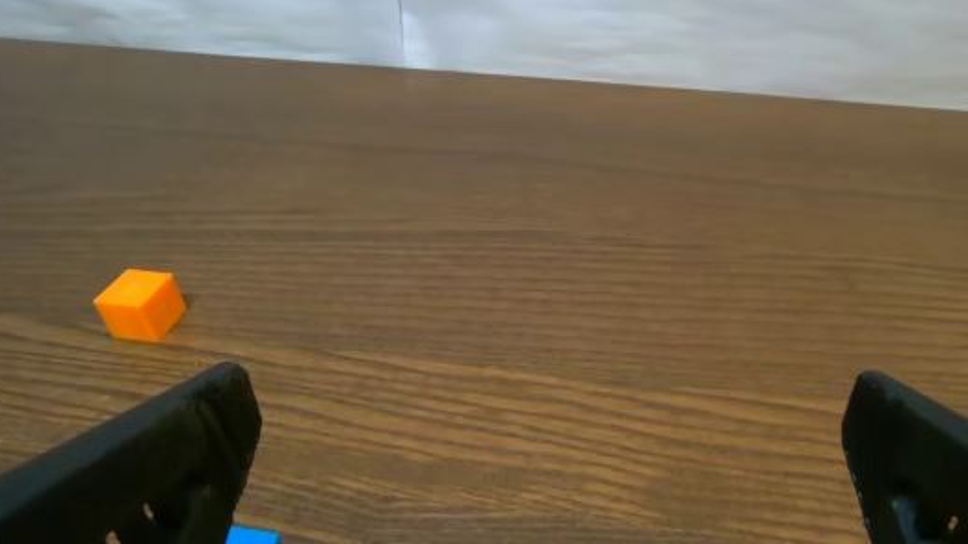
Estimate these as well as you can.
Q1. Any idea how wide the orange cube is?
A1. Probably around 4.2 cm.

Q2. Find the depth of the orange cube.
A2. Around 31.0 cm.

